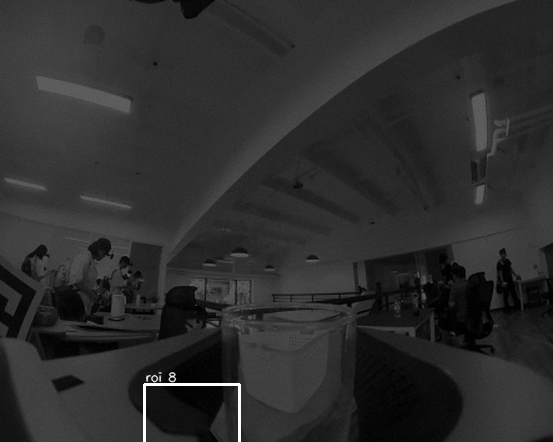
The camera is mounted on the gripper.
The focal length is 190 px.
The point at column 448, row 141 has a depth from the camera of 259cm.
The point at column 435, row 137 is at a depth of 261cm.
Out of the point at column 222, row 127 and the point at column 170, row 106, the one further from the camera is the point at column 222, row 127.
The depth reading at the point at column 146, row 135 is 303cm.
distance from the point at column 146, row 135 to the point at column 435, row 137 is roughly 519cm
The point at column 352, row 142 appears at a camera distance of 323cm.
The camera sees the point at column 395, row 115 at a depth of 240cm.
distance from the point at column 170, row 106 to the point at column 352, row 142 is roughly 313cm
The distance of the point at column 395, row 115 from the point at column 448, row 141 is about 136cm.
